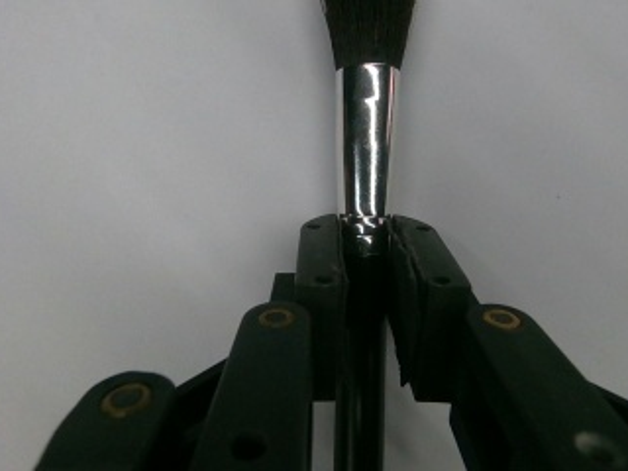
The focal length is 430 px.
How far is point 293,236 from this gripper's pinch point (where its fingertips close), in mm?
19

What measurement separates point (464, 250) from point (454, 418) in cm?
4.9

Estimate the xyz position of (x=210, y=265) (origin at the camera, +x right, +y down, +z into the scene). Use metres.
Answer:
(-0.027, 0.008, 0.113)

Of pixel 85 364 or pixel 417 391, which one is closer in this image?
pixel 417 391

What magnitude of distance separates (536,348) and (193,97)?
10.0 centimetres

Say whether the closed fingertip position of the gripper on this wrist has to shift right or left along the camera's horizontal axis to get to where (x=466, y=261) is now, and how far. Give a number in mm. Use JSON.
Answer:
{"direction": "right", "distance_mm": 28}

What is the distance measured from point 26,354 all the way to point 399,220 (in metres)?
0.102

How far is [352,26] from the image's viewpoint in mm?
91

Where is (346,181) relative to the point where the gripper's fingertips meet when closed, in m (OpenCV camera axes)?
(-0.005, -0.018, -0.020)

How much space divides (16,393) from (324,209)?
0.093 m

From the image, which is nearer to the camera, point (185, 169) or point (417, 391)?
point (417, 391)

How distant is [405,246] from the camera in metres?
0.084

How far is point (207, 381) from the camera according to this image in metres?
0.064

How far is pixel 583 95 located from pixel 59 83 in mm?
142

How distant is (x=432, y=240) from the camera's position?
0.085 meters

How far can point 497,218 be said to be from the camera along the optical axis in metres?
0.111

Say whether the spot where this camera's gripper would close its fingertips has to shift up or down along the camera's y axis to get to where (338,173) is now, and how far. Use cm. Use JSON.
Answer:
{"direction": "up", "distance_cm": 2.0}

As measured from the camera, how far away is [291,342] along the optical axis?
0.200 ft

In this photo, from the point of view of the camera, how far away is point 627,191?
0.363 ft

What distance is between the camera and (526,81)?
4.45 inches

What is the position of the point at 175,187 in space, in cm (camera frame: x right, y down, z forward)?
(-3.7, -1.3, 11.4)

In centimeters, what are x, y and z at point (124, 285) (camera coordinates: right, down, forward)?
(-4.9, 1.3, 11.3)

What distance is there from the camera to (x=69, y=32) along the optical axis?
0.117 m

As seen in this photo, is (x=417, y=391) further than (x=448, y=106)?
No
